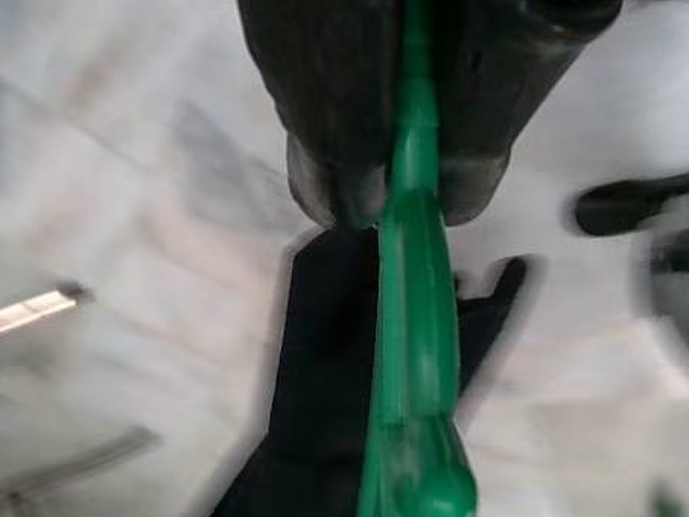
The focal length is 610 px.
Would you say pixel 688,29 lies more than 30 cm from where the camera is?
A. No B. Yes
B. Yes
